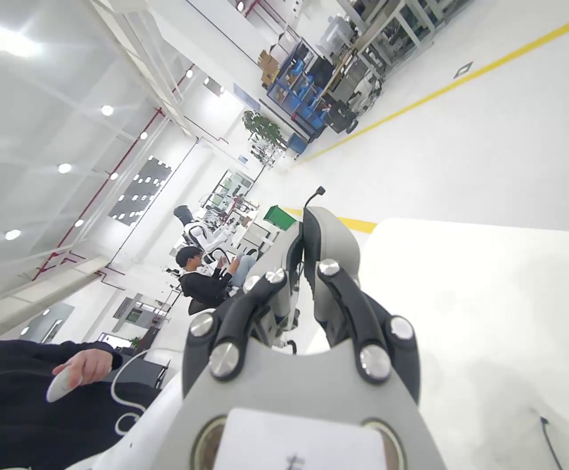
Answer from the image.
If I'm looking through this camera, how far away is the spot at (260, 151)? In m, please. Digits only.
6.6
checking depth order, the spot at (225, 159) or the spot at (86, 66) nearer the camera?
spot at (86, 66)
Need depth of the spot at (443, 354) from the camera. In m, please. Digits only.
0.3
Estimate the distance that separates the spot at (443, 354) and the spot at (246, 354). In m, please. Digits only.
0.4
